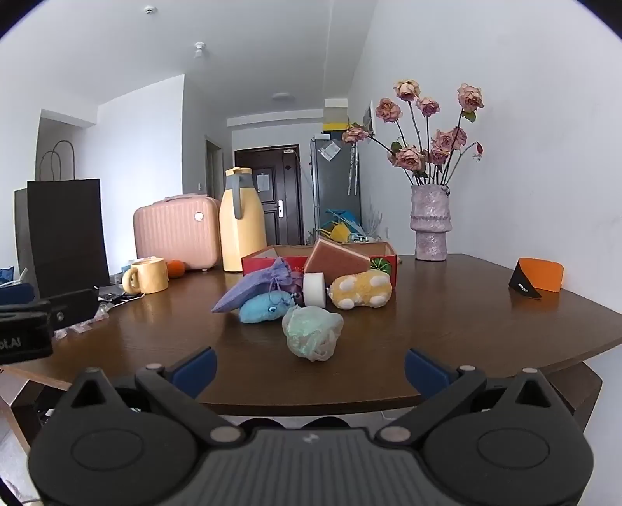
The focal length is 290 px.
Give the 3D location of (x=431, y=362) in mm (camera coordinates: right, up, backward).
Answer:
(52, -36, -115)

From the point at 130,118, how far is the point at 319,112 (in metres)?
3.048

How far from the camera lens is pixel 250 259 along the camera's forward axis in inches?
24.05

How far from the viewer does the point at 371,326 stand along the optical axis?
404mm

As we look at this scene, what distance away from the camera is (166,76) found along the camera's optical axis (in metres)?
2.427

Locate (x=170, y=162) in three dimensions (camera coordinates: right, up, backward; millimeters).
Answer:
(-1575, 1308, -2753)

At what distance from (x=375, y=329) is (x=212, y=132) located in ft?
14.084

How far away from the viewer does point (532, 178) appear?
22.26 inches

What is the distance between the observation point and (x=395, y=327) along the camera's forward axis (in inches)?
15.39

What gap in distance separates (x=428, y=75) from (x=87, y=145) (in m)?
3.924

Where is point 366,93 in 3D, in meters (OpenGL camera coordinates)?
(0.541, 1.847, -2.403)

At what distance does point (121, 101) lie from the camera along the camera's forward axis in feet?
8.307

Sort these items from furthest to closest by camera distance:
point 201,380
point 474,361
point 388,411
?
point 474,361
point 388,411
point 201,380

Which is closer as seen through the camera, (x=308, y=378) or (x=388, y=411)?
(x=388, y=411)

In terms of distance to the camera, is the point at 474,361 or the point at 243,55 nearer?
the point at 474,361

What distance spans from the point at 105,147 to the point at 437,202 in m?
3.774

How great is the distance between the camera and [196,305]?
1.773 feet

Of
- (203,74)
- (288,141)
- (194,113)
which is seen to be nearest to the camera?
(203,74)

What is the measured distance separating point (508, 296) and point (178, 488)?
1.979 feet

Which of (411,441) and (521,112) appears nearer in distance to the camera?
(411,441)

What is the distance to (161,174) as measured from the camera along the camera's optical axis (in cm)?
277.9

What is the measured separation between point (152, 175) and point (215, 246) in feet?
8.688

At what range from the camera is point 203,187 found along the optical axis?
3529 mm
